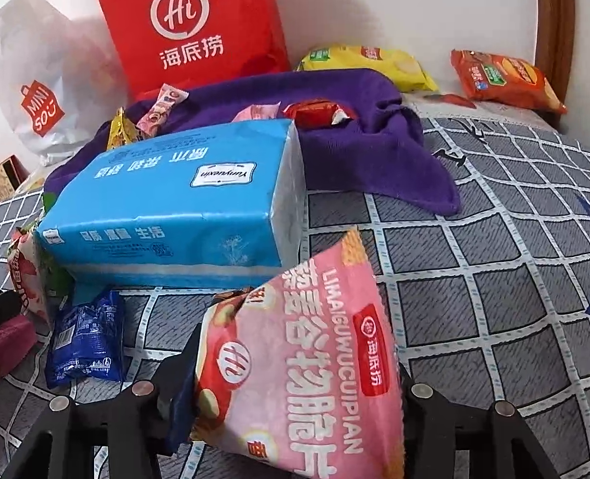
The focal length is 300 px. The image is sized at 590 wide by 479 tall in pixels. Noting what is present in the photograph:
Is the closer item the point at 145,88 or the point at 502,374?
the point at 502,374

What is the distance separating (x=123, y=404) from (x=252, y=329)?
1.74 inches

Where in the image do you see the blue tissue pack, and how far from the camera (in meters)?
(180,199), 0.117 meters

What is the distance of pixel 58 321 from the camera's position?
13.6 centimetres

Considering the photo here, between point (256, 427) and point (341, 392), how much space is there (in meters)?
0.03

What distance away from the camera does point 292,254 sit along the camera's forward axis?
13.7cm

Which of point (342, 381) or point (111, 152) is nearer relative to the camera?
point (342, 381)

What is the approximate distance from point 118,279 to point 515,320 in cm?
22.0

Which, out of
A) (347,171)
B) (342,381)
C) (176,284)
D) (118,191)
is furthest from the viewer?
(347,171)

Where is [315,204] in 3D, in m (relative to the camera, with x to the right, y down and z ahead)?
(0.013, -0.022, 0.188)

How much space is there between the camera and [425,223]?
0.17 m

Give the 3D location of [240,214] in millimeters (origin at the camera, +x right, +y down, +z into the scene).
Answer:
(-20, -9, 108)

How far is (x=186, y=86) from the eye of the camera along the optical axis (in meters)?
0.35

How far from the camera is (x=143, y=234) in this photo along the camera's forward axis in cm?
12.0

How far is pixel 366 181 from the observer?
7.31 inches

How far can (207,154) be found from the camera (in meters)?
0.13

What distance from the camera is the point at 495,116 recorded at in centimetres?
27.9

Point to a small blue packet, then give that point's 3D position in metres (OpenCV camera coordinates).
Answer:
(84, 337), at (-0.108, 0.049, 0.118)

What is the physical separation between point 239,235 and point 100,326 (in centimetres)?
9.1

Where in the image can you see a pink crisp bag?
(307,377)
